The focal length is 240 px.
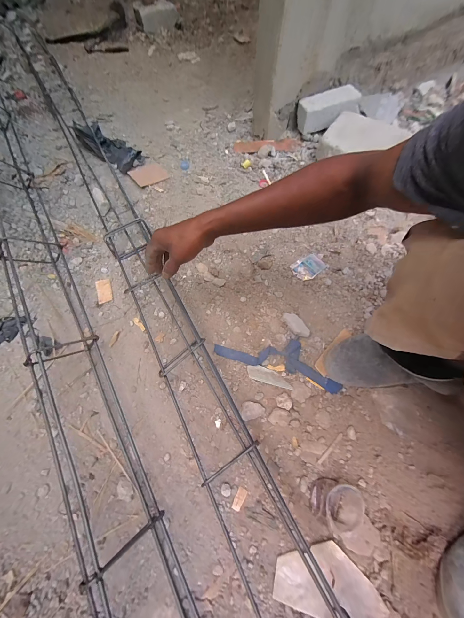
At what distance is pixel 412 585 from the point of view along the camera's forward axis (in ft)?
1.210

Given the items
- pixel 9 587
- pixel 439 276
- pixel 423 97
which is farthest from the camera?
pixel 423 97

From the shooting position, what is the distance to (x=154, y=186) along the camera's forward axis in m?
0.770

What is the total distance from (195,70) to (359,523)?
169.0 centimetres

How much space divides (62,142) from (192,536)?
1186mm

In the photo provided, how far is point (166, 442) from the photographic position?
18.27 inches

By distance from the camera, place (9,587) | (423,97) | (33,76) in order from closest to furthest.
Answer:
(9,587) < (423,97) < (33,76)

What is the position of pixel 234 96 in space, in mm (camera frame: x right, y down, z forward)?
(9, -905, 1010)

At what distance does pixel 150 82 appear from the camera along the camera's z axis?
1029 mm

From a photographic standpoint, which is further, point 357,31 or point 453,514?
point 357,31

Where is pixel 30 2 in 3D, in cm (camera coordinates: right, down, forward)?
(-108.2, -165.3, 127.4)

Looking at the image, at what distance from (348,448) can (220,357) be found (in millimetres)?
309

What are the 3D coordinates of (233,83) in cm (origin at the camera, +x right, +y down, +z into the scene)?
(0.8, -101.1, 106.1)

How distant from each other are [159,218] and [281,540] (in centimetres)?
80.0

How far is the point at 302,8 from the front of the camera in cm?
56.1

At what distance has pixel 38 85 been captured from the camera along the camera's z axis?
99.9cm

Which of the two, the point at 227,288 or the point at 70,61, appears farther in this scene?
the point at 70,61

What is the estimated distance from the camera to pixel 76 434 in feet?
1.534

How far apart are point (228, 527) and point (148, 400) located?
267 mm

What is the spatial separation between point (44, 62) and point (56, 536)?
1764 mm

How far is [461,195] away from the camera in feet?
0.506

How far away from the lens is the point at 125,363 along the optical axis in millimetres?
536
